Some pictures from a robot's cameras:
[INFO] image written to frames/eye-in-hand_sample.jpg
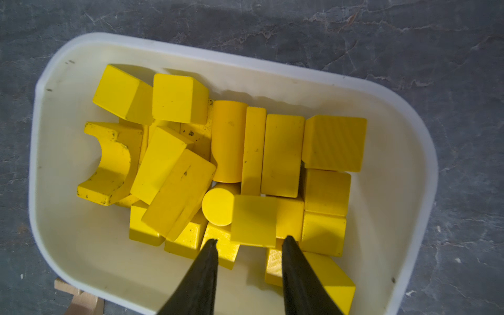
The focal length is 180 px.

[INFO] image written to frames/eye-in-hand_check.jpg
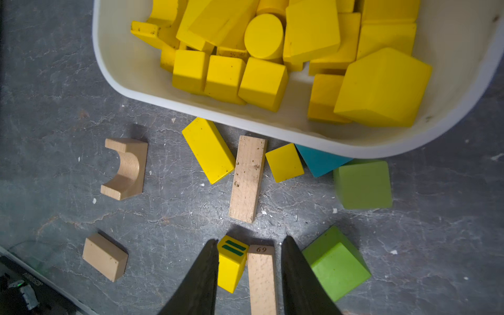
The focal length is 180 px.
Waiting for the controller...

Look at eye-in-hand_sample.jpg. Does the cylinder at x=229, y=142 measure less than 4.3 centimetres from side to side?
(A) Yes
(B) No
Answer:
A
